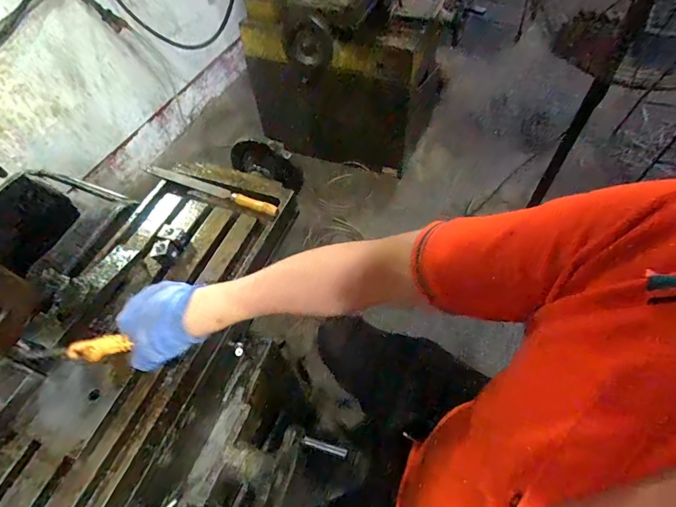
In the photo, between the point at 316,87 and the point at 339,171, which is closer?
the point at 316,87

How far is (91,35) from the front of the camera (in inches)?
60.56

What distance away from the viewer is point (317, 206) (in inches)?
64.97

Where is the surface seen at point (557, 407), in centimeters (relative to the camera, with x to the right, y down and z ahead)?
(12.5, 8.8, 22.5)

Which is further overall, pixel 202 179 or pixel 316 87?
pixel 316 87

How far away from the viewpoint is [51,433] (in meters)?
0.436

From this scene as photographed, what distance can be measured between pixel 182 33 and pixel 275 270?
206.0 centimetres

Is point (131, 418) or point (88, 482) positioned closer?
point (88, 482)

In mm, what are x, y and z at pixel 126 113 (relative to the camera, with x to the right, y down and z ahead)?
(-980, -649, 1818)

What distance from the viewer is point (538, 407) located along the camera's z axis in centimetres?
23.8

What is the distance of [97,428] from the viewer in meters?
0.448

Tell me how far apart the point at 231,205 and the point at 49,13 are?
4.428ft

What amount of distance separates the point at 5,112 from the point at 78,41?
1.287 feet

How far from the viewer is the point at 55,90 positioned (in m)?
1.518

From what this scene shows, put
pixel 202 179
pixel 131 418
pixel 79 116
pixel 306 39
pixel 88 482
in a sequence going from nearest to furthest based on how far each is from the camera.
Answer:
pixel 88 482
pixel 131 418
pixel 202 179
pixel 306 39
pixel 79 116

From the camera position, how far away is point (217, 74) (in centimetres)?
238.6

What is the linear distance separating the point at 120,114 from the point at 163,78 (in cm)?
29.2

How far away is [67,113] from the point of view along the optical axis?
159.0 centimetres

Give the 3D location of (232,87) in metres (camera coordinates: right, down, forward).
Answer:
(-0.596, -0.934, 2.208)

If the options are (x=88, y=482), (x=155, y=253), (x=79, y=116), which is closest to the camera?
(x=88, y=482)

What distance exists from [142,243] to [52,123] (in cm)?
130.8

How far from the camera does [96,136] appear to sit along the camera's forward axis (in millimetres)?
1722

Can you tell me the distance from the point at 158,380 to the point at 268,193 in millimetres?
334
